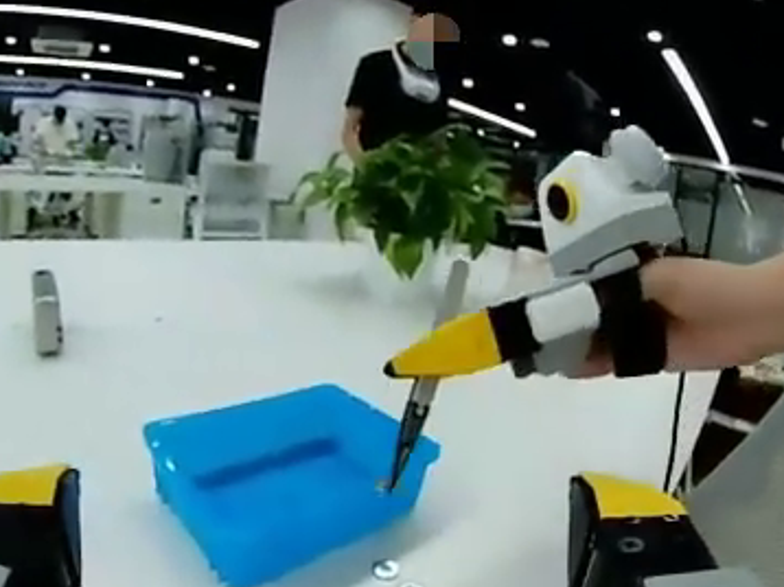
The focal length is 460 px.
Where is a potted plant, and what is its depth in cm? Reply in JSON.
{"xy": [428, 196], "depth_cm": 75.6}
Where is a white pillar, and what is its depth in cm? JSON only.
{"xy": [340, 20], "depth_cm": 301.1}
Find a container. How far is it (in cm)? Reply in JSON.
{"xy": [272, 480], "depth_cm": 30.7}
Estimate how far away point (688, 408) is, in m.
0.458
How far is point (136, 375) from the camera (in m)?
0.436
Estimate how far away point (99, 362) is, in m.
0.447
